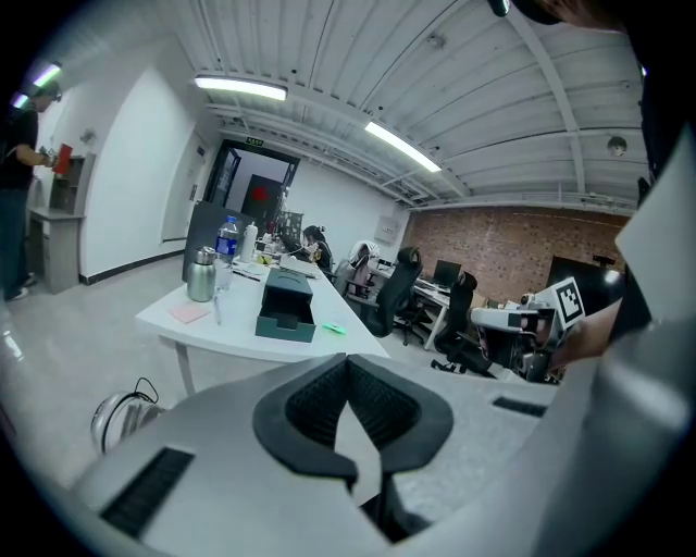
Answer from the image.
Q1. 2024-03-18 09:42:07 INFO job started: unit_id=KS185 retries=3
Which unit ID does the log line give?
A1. The log line gives the unit ID as KS185.

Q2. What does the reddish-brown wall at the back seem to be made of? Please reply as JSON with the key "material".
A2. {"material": "brick"}

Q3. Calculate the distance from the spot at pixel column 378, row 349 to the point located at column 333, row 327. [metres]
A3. 0.144

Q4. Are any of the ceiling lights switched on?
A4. Yes, they are on.

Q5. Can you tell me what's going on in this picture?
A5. A gripper with dark jaws points toward a white table holding a dark open box, bottles and other small items, in an office with desks, chairs and a few people.

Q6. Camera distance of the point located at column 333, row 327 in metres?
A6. 0.460

